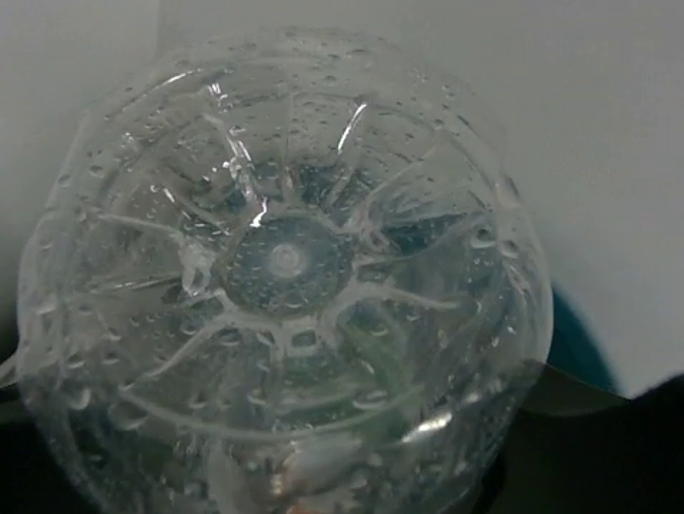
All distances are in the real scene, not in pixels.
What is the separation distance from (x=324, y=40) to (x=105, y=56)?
181 mm

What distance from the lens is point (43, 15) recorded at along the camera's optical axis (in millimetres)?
354

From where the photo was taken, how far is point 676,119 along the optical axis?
0.955 feet

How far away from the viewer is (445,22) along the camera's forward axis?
0.320m

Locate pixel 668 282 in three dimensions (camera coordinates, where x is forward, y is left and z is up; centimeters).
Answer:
(35.3, -20.6, -1.6)

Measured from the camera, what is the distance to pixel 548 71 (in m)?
0.309

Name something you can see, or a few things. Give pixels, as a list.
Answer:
- bin [584, 345]
- plain clear bottle [283, 312]

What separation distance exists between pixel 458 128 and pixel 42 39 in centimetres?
28.3

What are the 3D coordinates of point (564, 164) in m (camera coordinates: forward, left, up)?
(0.339, -0.135, 0.056)

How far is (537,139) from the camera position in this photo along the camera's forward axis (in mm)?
338

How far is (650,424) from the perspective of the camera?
0.039 metres

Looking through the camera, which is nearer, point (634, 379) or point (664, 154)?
point (664, 154)

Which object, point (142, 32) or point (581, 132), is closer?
point (581, 132)

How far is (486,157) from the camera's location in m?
0.363

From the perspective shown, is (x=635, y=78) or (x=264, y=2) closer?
(x=635, y=78)

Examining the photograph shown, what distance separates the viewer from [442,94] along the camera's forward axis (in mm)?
350

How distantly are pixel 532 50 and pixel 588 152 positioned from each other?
69 mm

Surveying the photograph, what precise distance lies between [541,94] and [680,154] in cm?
8.1
